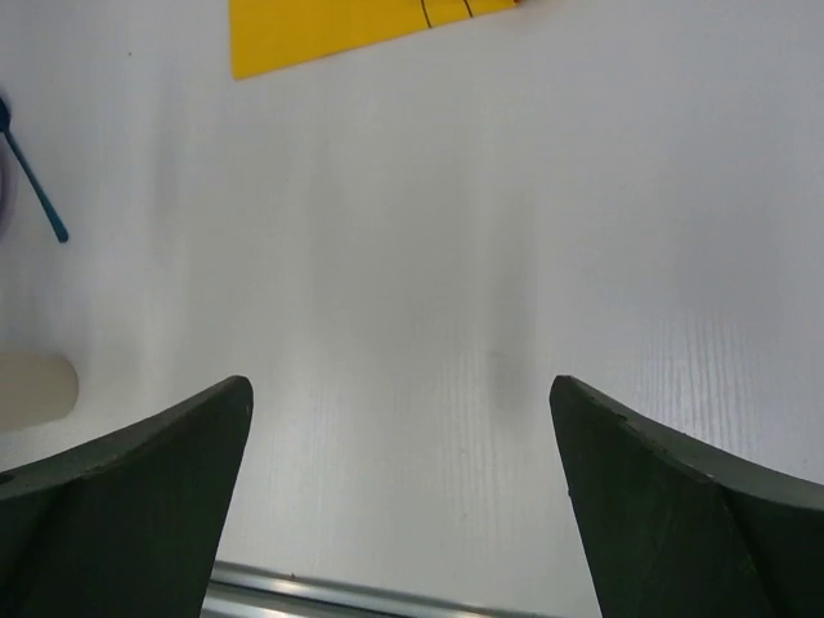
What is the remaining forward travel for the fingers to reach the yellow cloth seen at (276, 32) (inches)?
15.1 inches
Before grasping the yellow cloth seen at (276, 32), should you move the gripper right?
no
